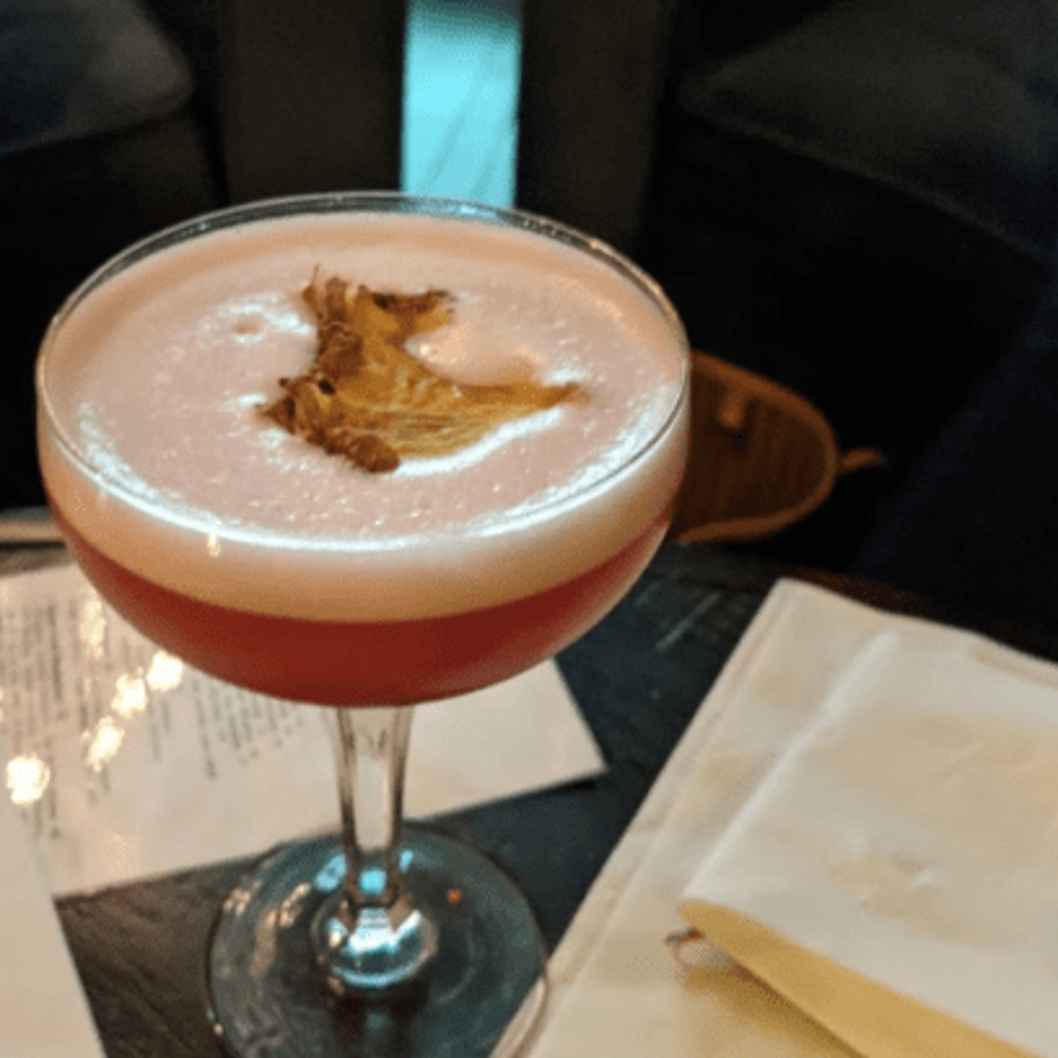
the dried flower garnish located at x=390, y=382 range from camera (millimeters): 292
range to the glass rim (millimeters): 337
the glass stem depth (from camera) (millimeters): 354
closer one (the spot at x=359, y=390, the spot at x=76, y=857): spot at x=359, y=390
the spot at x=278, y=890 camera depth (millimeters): 357
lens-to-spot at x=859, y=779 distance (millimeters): 343
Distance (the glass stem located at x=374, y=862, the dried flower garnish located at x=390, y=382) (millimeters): 98
